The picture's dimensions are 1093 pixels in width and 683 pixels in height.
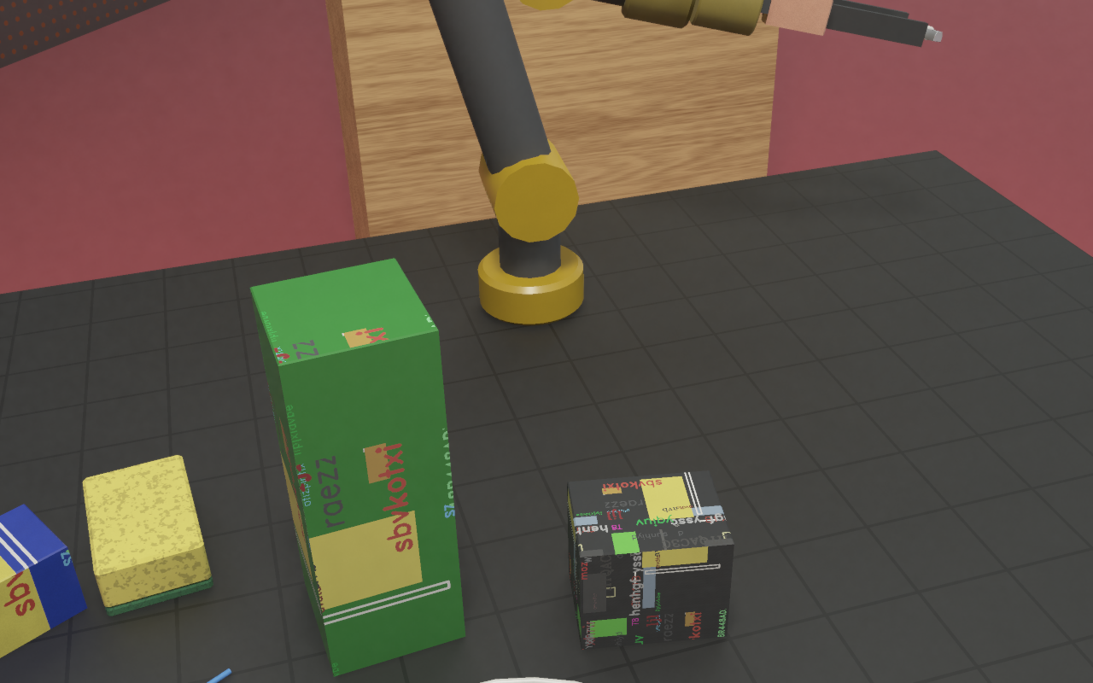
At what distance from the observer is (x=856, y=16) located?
863 mm

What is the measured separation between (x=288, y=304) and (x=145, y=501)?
21.1 cm

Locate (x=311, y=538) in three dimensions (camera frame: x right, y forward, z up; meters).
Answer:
(-0.114, 0.571, -0.096)

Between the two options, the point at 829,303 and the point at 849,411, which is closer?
the point at 849,411

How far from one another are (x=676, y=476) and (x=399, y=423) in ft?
0.571

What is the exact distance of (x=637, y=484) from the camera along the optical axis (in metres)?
0.645

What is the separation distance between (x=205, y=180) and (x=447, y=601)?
2303 mm

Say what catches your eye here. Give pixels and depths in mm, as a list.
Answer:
- box [365, 458]: 559 mm

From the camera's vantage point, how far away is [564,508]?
734mm

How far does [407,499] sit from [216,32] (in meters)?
3.423

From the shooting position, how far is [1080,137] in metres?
2.823

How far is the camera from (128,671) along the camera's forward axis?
2.069ft

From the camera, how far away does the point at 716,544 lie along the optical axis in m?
0.603

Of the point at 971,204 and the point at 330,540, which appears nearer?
the point at 330,540

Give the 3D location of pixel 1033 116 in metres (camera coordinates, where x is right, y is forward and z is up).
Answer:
(1.222, 2.943, 0.565)

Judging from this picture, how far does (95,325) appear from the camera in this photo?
3.065 ft

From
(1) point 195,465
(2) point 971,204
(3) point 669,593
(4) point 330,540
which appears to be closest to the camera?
(4) point 330,540

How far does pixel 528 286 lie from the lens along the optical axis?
0.899 m
